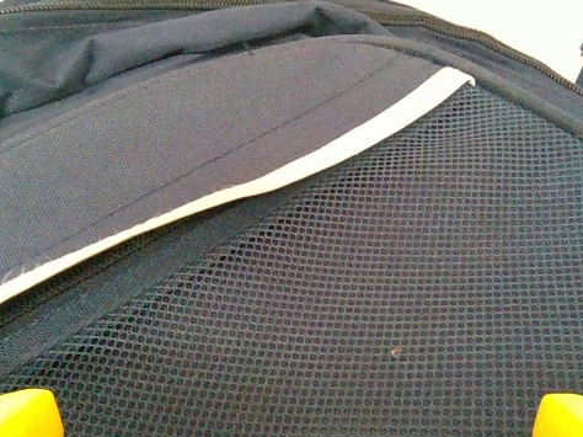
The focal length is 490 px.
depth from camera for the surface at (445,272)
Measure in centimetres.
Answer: 13.8cm
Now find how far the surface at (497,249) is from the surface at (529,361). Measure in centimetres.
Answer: 3.4cm
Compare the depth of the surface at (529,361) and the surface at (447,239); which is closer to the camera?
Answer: the surface at (529,361)
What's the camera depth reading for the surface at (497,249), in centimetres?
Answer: 14.1cm
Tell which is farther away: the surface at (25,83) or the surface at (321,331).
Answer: the surface at (25,83)
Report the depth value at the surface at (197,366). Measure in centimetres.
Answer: 12.4cm
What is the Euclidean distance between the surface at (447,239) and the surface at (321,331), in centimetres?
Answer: 4.7cm
